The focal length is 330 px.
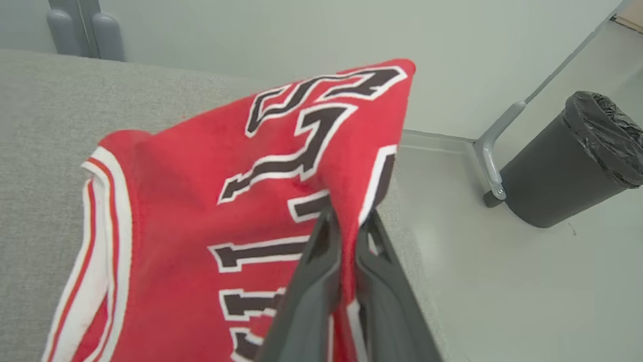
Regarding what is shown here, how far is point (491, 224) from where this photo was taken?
96.6cm

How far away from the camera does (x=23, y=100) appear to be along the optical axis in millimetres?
292

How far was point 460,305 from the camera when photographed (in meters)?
0.80

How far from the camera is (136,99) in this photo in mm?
332

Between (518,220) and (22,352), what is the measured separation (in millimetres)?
1128

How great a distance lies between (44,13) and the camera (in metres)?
0.55

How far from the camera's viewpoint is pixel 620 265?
100.5 centimetres

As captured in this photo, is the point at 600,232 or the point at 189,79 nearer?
the point at 189,79

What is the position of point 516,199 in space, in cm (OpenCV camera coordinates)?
(58.9, 5.5, 96.9)

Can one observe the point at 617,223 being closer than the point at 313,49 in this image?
No

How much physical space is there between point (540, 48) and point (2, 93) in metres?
0.91

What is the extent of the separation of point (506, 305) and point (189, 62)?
0.94 metres

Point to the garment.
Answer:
[187,215]

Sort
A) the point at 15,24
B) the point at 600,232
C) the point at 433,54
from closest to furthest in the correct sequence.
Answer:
the point at 15,24, the point at 433,54, the point at 600,232

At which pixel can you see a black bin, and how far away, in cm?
[578,160], 76.2 cm

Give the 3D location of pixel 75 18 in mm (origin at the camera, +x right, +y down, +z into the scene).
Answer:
(-414, -274, 563)

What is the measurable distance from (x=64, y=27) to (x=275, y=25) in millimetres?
353

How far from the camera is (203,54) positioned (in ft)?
2.14

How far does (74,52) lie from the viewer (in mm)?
595
